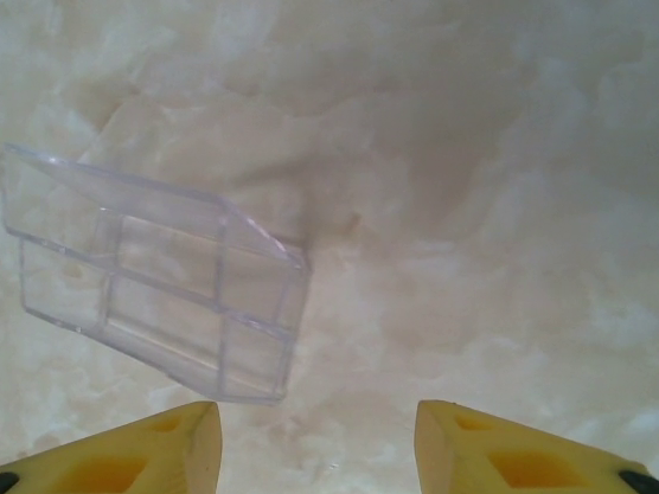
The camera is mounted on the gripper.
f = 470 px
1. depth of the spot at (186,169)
0.211 metres
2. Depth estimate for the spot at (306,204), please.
0.189 metres
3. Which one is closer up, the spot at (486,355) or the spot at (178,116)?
the spot at (486,355)
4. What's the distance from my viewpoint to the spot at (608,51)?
0.147 metres
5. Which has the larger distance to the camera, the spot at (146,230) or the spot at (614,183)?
the spot at (146,230)
